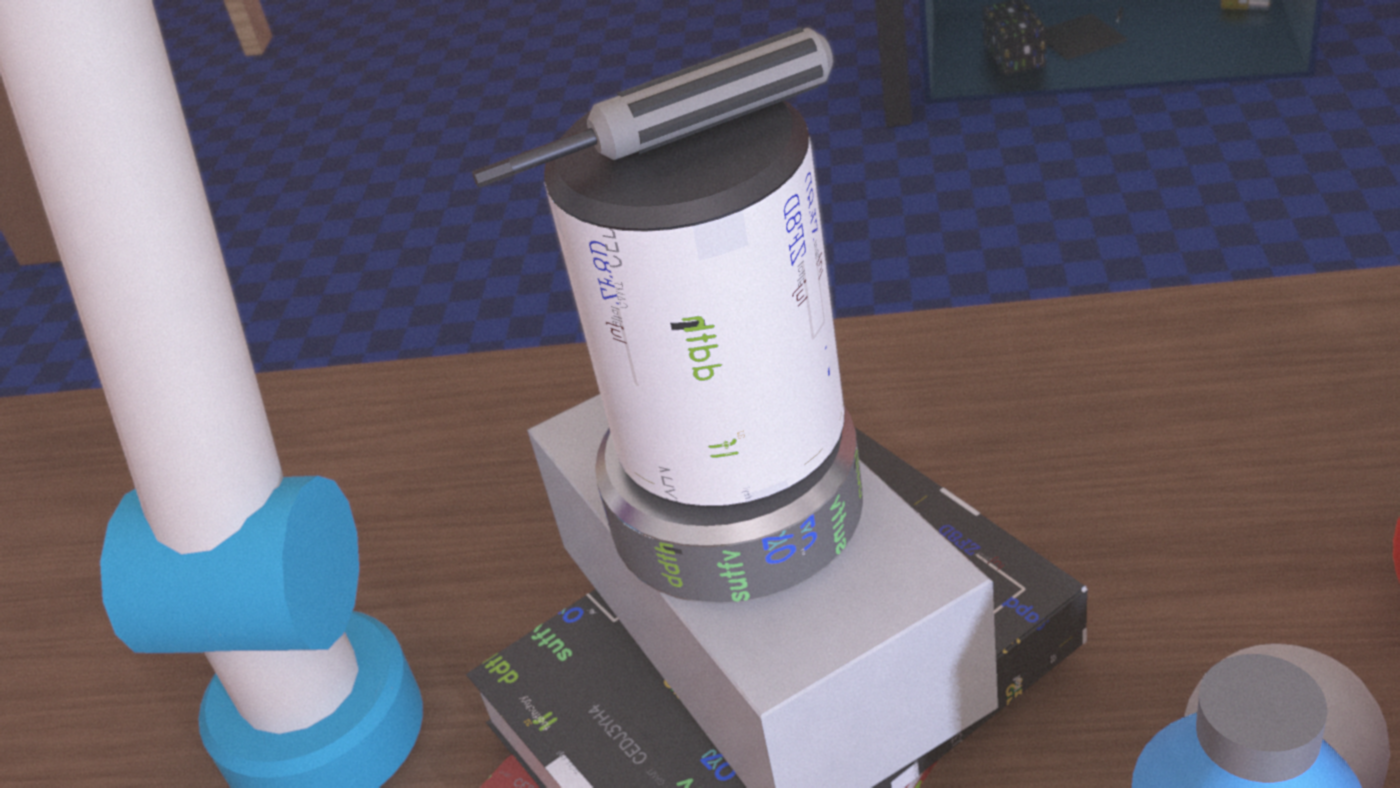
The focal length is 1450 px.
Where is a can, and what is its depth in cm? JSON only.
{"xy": [706, 306], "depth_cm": 38.9}
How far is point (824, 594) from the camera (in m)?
0.456
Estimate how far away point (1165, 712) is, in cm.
52.8
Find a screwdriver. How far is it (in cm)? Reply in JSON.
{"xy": [687, 101], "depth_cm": 38.7}
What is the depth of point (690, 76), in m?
0.389
